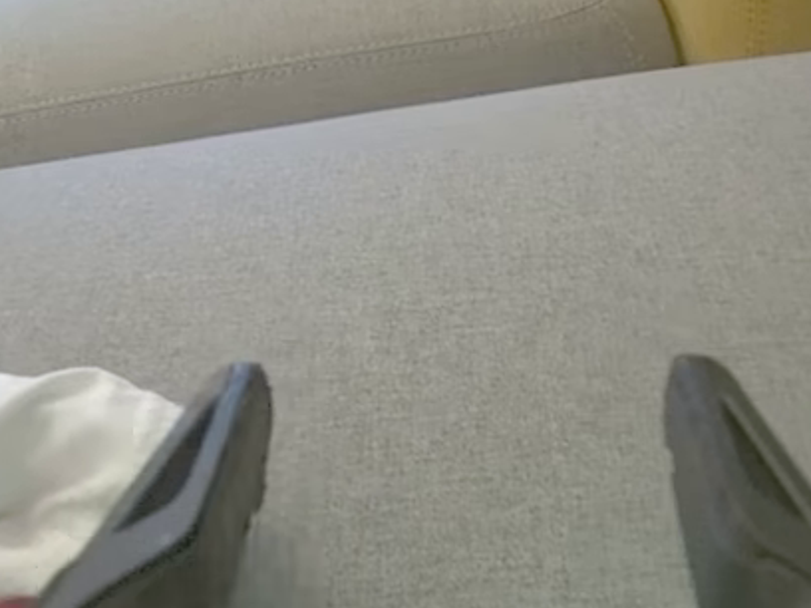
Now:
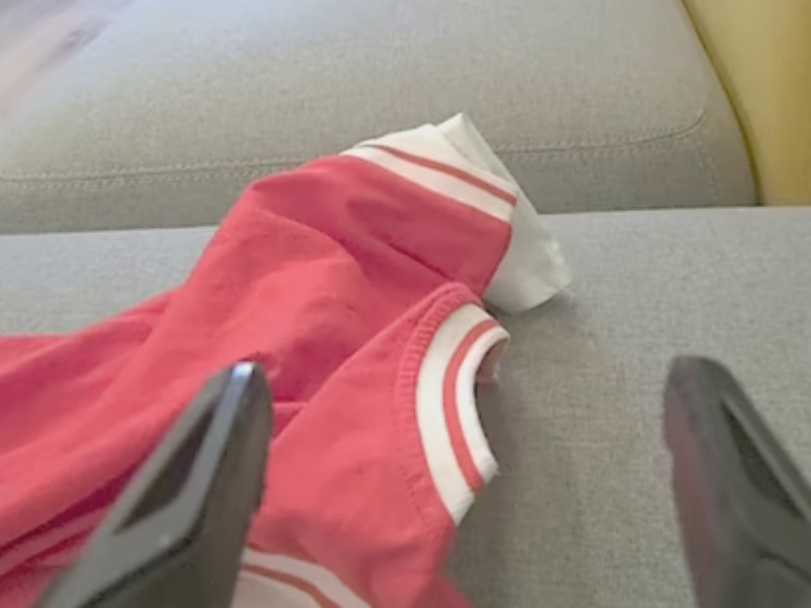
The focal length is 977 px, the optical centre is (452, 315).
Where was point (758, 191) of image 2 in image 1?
[678, 53]
